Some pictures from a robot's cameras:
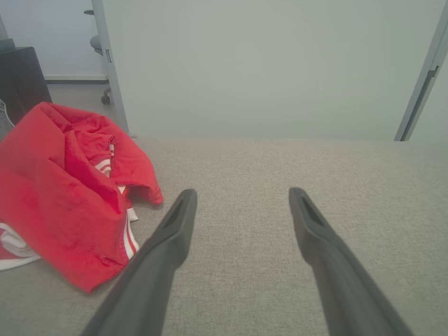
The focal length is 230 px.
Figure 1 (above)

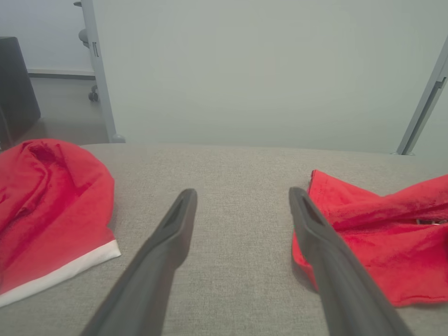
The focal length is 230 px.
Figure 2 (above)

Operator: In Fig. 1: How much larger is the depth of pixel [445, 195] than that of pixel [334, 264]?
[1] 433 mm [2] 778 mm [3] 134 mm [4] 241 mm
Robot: 4
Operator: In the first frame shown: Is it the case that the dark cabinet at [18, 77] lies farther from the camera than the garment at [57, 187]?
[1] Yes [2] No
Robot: 1
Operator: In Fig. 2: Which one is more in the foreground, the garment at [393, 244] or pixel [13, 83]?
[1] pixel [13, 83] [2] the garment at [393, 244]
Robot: 2
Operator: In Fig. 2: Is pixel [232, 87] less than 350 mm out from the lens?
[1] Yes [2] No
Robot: 2
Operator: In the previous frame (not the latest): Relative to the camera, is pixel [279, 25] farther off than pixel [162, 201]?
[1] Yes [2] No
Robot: 1
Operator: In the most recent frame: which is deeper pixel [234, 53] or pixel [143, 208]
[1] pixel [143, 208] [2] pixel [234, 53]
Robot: 2
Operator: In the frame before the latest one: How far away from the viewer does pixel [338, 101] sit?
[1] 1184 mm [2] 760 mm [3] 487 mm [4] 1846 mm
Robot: 2
